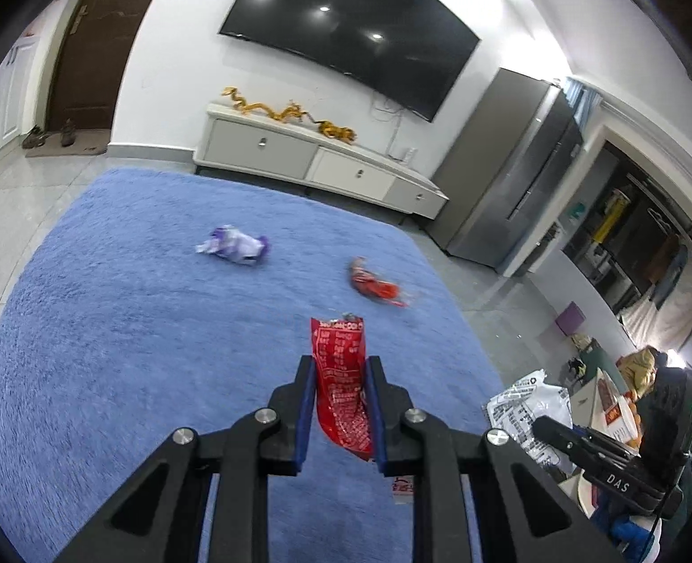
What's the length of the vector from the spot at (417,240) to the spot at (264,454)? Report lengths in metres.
2.11
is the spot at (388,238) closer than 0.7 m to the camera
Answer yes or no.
Yes
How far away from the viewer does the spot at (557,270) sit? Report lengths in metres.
3.12
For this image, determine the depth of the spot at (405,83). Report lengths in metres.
1.45
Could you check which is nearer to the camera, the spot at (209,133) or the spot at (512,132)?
spot at (209,133)
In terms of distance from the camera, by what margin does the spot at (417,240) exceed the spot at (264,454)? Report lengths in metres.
2.00
